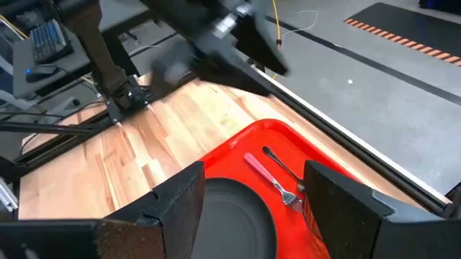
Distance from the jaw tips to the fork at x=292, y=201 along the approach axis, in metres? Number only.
0.289
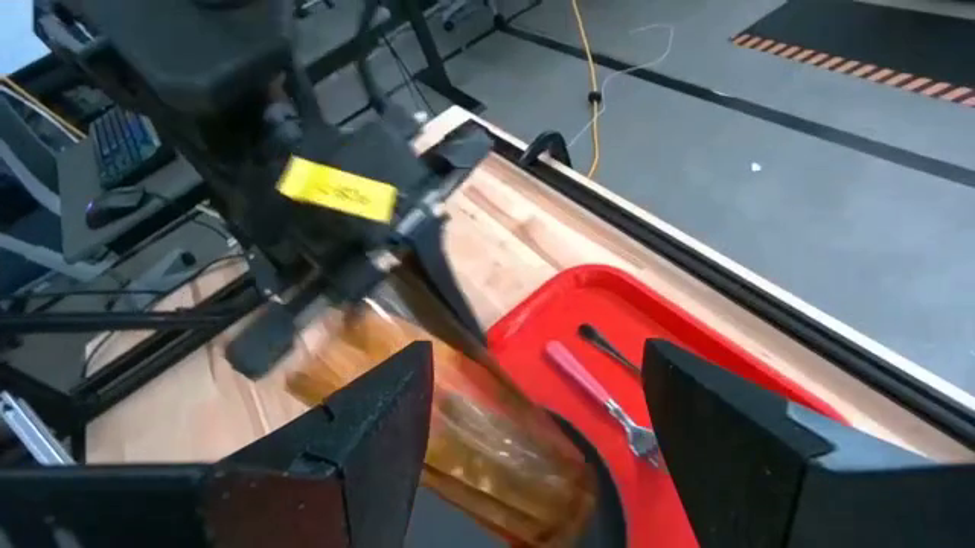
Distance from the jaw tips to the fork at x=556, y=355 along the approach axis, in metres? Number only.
0.379
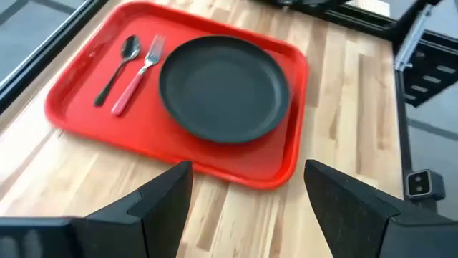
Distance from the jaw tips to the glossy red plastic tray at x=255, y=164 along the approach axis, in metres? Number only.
0.279
